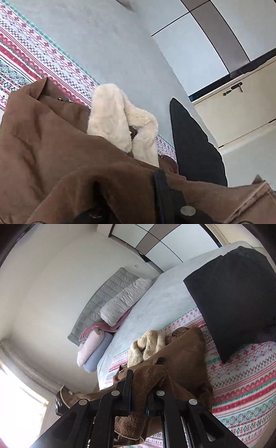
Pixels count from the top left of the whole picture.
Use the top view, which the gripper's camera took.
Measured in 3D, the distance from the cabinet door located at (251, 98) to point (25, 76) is 289.2 cm.
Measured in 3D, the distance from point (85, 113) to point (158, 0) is 229.7 cm.
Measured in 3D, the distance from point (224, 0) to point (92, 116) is 229.8 cm.
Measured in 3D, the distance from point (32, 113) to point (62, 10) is 48.6 cm.
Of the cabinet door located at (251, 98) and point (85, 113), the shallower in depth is point (85, 113).
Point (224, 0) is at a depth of 186.8 cm.
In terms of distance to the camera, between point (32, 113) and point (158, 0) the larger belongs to point (158, 0).
